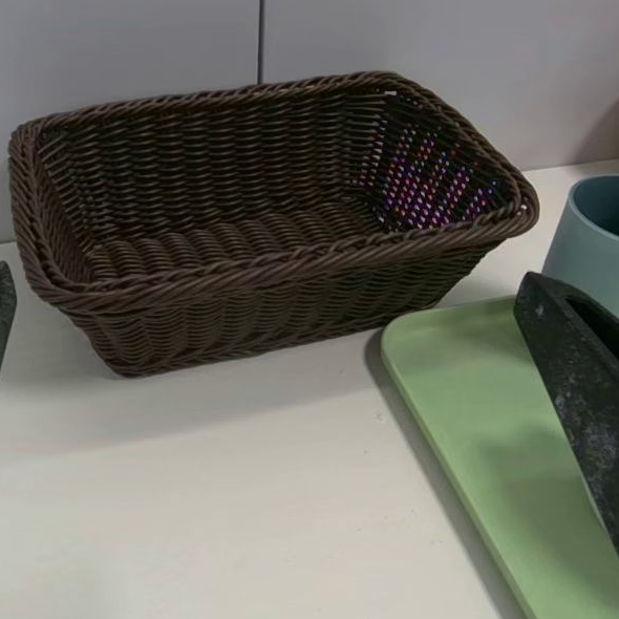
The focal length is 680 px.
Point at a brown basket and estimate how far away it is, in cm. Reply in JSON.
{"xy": [251, 217], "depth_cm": 53.4}
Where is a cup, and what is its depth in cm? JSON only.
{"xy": [605, 243], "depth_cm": 35.0}
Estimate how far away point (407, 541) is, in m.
0.337
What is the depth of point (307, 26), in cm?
47.1
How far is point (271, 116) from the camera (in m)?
0.494
